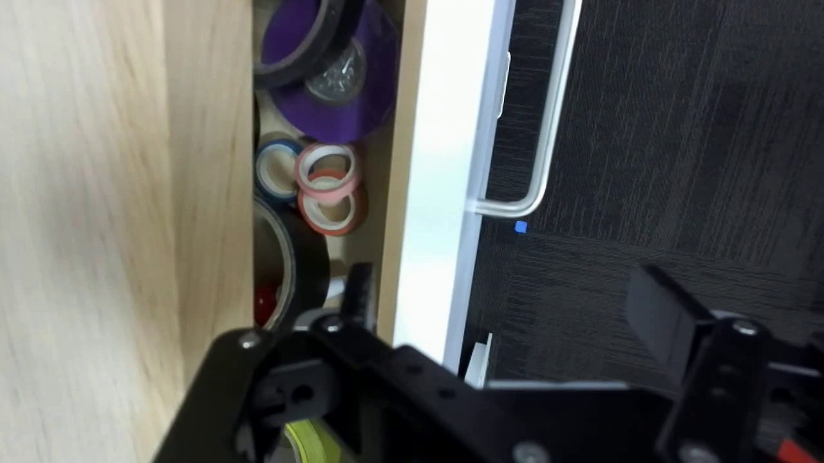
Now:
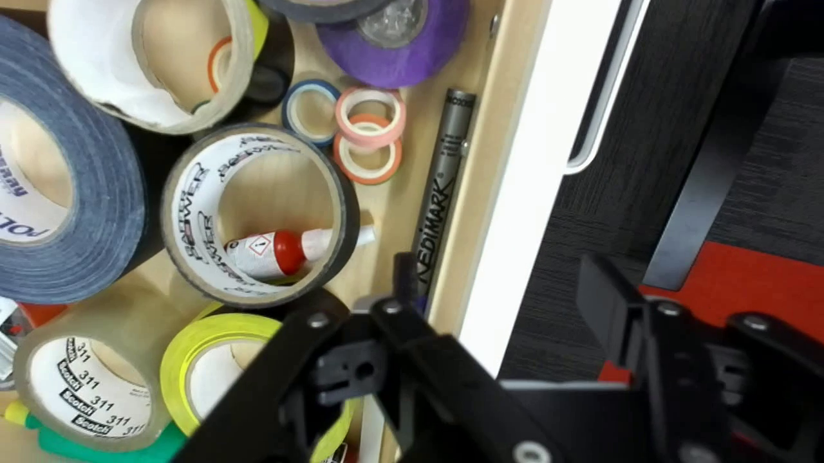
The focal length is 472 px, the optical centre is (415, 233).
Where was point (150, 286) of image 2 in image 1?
hidden
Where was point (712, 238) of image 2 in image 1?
out of view
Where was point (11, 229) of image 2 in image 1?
hidden
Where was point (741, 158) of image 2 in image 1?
out of view
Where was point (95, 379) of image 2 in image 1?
out of view
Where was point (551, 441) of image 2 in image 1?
on the gripper
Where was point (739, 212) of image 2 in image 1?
out of view
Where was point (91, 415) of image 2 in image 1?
out of view
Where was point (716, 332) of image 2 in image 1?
on the gripper
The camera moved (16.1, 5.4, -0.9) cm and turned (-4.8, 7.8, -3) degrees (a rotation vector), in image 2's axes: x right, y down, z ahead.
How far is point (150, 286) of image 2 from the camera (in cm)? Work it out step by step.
Same point in image 1: hidden, so can't triangulate
Depth ≈ 31.0 cm
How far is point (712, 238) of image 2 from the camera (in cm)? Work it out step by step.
Same point in image 1: out of view, so can't triangulate
Depth ≈ 97.0 cm
